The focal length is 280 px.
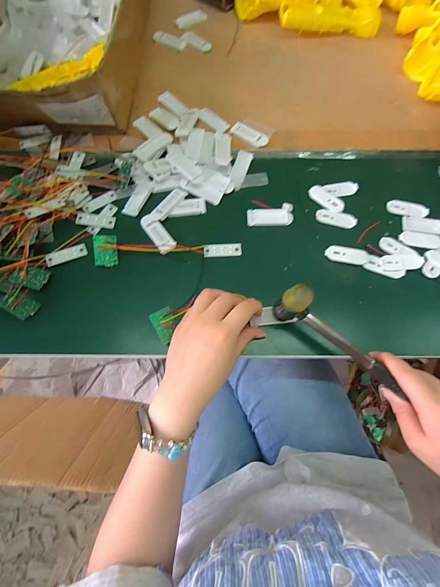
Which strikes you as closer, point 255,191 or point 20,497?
point 255,191

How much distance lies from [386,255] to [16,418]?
0.80m

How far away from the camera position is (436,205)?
1.209 ft

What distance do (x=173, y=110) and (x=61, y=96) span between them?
0.473ft

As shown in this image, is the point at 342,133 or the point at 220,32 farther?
the point at 220,32

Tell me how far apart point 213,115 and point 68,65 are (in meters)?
0.21

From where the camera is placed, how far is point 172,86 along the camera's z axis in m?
0.43

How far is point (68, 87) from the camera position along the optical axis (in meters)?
0.32

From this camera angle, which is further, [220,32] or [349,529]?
[220,32]

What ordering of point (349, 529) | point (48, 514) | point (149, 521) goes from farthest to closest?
point (48, 514) → point (149, 521) → point (349, 529)

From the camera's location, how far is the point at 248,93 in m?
0.43

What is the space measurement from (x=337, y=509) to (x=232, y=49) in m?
0.66

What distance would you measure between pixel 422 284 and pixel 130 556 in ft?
1.43

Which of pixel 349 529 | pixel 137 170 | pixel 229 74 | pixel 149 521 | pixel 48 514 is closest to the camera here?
pixel 349 529

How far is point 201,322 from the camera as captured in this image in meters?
0.28

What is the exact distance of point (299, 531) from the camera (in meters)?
0.26

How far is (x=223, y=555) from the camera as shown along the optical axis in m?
0.24

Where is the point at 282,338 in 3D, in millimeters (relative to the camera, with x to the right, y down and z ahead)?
(72, 51, 319)

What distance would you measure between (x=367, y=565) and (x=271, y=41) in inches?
26.55

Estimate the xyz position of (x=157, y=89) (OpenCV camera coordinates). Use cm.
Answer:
(-9.6, -31.2, 42.6)

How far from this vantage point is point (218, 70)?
17.53 inches

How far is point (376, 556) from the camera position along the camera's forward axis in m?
0.21

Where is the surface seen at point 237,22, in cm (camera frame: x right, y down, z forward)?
(3.1, -46.3, 47.6)
